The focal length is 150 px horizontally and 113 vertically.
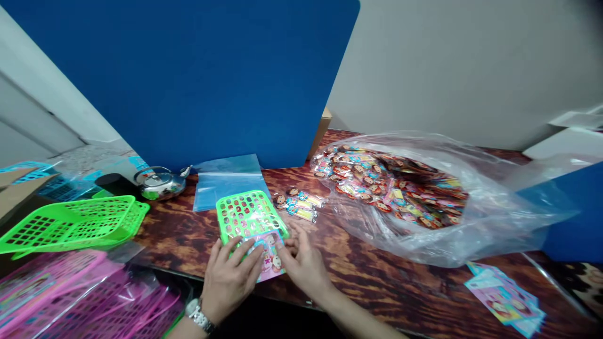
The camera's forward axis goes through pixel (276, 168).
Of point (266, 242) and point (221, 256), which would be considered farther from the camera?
point (266, 242)

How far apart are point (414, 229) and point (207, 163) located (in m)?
0.755

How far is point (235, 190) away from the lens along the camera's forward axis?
1.815 feet

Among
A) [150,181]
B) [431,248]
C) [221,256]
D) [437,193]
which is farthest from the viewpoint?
[437,193]

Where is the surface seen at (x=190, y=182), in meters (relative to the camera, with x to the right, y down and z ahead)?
(-0.340, 0.075, 0.585)

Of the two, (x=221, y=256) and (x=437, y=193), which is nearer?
(x=221, y=256)

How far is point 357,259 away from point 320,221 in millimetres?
146

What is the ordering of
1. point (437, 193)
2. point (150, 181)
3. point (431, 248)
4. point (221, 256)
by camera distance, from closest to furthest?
point (221, 256), point (431, 248), point (150, 181), point (437, 193)

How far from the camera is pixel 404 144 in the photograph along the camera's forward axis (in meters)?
0.640

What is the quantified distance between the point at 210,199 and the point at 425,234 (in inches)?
24.24

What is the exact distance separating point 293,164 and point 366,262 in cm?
48.1

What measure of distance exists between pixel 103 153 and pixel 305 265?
2339 millimetres

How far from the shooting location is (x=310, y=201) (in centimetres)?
53.6

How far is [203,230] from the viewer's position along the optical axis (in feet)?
1.418

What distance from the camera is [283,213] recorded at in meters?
0.492

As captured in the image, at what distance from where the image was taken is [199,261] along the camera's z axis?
1.218 ft

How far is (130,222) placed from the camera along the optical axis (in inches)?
15.41

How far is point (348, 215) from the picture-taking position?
0.497 m

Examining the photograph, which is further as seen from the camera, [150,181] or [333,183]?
[333,183]

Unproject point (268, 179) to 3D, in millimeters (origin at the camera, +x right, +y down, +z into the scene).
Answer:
(-35, 64, 622)

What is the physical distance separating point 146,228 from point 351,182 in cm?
72.2

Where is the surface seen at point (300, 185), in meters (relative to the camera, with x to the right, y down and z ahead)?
(0.099, 0.094, 0.601)

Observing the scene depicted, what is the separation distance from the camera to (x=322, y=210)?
0.506 m
